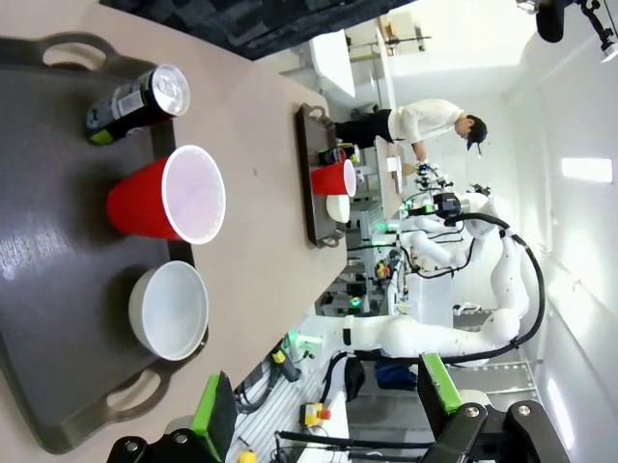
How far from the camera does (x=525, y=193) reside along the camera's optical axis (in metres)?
4.374

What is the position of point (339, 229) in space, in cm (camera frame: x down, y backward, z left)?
(-3.3, -115.3, -12.6)

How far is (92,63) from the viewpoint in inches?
12.80

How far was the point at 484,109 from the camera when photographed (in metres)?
4.611

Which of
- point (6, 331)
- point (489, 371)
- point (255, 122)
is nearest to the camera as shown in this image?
point (6, 331)

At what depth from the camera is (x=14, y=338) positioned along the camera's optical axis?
24.2 cm

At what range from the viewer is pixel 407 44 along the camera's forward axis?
4802 millimetres

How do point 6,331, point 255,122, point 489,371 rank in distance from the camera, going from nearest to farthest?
1. point 6,331
2. point 255,122
3. point 489,371

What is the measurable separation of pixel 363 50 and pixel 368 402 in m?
5.011

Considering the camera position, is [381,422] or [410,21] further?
[410,21]

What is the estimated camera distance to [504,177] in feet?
15.163

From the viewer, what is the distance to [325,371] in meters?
1.300

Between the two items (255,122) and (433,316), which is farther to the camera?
(433,316)

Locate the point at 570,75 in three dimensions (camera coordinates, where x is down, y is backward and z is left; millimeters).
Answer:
(-1893, -2869, -3113)

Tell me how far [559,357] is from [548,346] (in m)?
0.322

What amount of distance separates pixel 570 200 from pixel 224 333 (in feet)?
13.742

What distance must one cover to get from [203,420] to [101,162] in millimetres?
353

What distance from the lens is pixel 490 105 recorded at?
4.566m

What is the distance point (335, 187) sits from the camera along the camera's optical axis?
0.969m

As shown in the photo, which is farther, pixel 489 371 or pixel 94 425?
pixel 489 371

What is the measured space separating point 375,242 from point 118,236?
322.5 centimetres

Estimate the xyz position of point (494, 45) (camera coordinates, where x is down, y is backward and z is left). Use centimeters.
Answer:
(-290.8, -413.7, -291.0)

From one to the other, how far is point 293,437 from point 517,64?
555.3 cm
